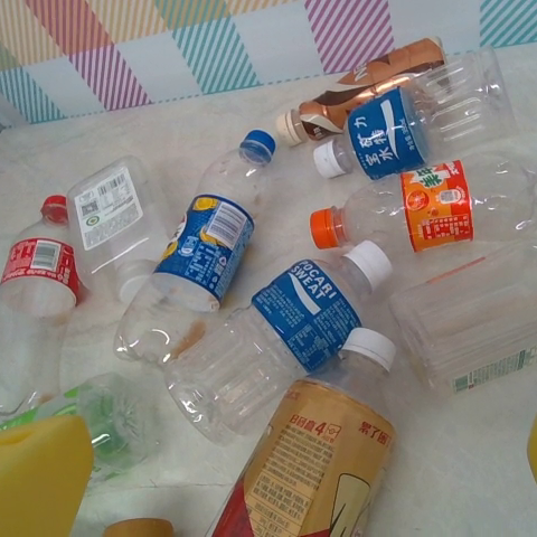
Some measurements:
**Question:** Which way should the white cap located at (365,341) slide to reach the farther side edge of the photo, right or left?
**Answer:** left

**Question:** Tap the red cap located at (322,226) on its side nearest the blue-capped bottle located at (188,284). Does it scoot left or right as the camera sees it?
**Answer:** right

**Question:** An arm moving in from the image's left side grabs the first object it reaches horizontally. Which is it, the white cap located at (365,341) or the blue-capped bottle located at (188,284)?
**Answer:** the blue-capped bottle

